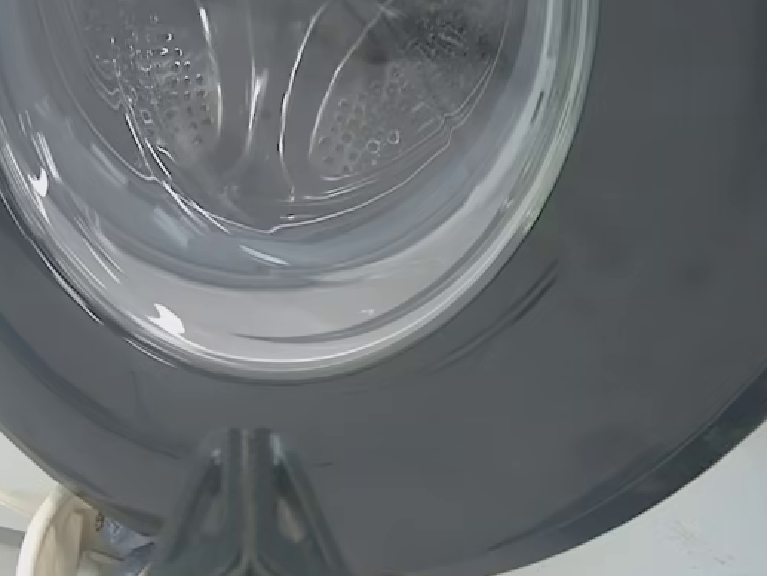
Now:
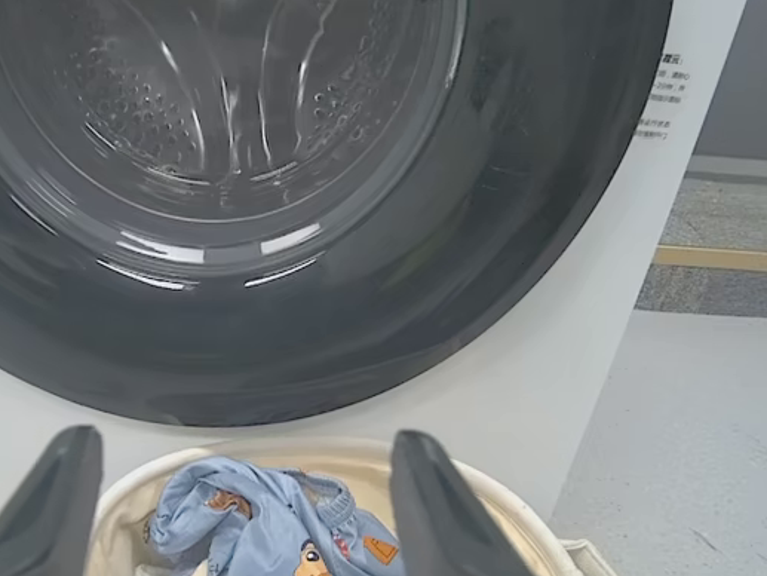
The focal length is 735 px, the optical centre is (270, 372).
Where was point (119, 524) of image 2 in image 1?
[74, 509]
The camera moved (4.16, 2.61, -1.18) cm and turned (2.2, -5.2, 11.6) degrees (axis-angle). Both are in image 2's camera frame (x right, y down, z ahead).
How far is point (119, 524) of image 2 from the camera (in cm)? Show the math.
Same point in image 1: (74, 509)
Lens distortion: small
With the camera's turn undone = (74, 509) rotated by (-2.2, 5.2, -11.6) degrees = (176, 565)
Parallax in x = 176 - 119 = 57 px
Pixels from centre = 176 - 270 = -94 px
Depth = (focal length · move right - pixels from centre · move ahead) / parallax = (735 · 4.16 - (-94) · (-1.18)) / 57 = (3057.6 - 110.92) / 57 = 2946.68 / 57 = 51.7 cm
